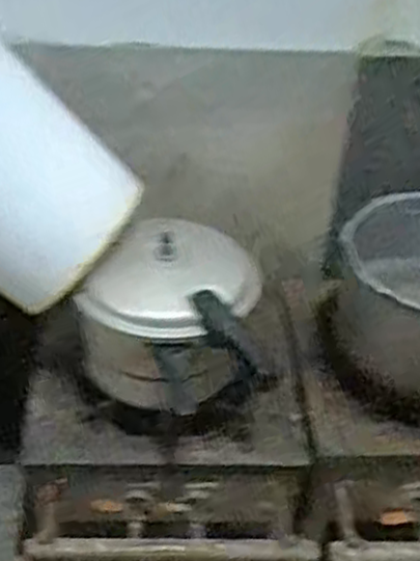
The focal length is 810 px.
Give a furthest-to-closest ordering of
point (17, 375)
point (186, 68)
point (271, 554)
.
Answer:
point (186, 68)
point (17, 375)
point (271, 554)

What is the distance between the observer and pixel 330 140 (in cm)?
157.6

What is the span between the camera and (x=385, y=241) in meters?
1.426

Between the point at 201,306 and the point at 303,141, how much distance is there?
50.4 centimetres

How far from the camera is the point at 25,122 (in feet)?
3.929

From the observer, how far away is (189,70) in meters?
1.465

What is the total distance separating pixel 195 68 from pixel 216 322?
1.601ft

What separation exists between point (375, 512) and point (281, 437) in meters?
0.201

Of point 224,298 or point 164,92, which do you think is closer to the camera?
point 224,298

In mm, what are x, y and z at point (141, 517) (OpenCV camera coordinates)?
(-110, 380, 1256)

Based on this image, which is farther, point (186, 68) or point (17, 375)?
point (186, 68)

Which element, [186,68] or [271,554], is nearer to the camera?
[271,554]

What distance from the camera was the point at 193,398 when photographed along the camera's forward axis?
1.271m

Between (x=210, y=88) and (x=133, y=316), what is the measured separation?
50.0 cm

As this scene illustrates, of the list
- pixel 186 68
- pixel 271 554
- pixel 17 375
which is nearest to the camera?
pixel 271 554

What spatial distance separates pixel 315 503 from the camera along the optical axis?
4.214 feet

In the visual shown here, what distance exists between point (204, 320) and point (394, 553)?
1.558 ft

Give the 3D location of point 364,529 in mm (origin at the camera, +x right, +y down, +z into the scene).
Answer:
(254, 406, 1286)

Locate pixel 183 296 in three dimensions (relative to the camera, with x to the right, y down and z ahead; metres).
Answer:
(-0.041, 0.027, 1.220)

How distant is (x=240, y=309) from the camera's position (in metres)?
1.244

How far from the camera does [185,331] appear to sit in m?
1.218

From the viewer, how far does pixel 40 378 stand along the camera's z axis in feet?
4.322

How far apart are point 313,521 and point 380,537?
4.33 inches
